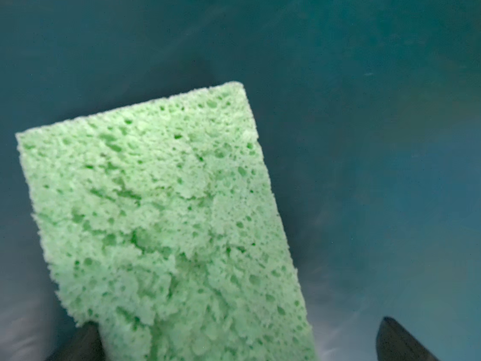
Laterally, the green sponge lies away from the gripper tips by 2cm to the left.
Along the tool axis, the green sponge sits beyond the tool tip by 1cm.
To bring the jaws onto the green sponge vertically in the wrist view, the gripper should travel 3cm up.
